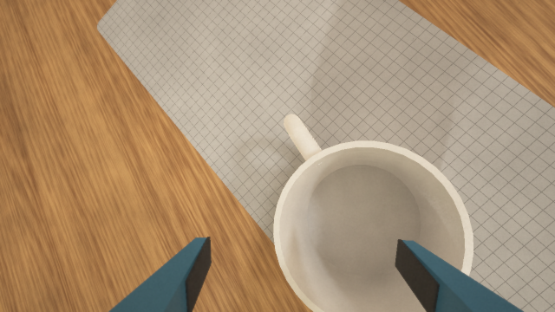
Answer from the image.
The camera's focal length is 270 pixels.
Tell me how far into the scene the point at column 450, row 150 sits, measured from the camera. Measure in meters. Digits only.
0.191

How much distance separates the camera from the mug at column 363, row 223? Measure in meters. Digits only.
0.196

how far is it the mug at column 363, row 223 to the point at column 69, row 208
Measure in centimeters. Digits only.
28.5

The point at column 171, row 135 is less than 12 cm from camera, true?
No.

